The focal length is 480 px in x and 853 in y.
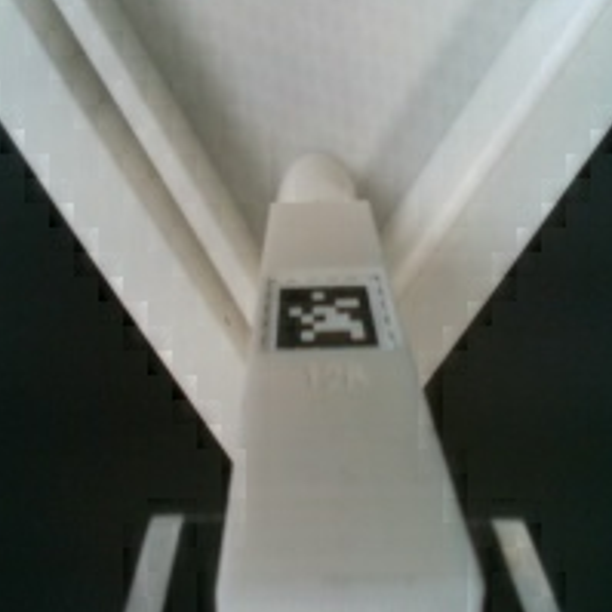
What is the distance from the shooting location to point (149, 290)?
166mm

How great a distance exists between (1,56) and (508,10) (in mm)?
167

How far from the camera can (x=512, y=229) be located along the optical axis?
0.163m

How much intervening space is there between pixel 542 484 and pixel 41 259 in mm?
220

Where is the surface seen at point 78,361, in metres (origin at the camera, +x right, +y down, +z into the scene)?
(-0.095, 0.013, 0.202)

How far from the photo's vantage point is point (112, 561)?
8.83 inches

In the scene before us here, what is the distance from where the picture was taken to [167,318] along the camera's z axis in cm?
16.9

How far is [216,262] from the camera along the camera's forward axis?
0.167 metres

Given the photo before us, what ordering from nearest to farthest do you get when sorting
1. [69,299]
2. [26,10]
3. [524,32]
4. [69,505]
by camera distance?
[26,10], [524,32], [69,299], [69,505]

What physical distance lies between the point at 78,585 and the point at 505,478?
19.8cm

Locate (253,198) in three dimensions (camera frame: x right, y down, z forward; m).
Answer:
(-0.020, -0.023, 0.187)

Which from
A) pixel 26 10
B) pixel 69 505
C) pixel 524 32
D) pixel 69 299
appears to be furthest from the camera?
pixel 69 505

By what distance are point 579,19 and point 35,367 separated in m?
0.213

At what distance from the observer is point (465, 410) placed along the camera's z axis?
21.2cm

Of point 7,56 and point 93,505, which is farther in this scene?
point 93,505

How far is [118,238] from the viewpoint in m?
0.162

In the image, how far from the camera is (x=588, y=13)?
0.150 metres

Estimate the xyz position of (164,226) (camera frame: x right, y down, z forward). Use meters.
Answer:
(-0.047, -0.015, 0.162)

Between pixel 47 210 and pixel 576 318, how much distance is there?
0.702ft

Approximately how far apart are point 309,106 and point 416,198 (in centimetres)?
4.4

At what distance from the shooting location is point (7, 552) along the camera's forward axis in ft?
0.728

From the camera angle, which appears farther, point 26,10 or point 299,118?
point 299,118
